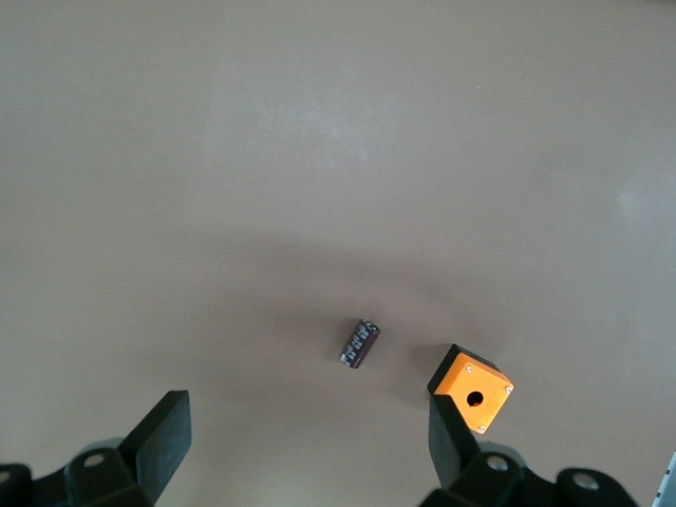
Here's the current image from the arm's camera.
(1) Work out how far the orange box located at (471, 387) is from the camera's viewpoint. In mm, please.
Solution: Somewhere near 515 mm.
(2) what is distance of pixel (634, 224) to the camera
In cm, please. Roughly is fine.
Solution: Roughly 54 cm from the viewpoint.
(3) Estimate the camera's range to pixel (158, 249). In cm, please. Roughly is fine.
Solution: Roughly 55 cm from the viewpoint.
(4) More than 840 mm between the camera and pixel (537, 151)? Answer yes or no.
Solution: no
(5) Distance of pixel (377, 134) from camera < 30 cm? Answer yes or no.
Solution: no
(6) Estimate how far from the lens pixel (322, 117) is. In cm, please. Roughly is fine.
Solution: Approximately 52 cm.
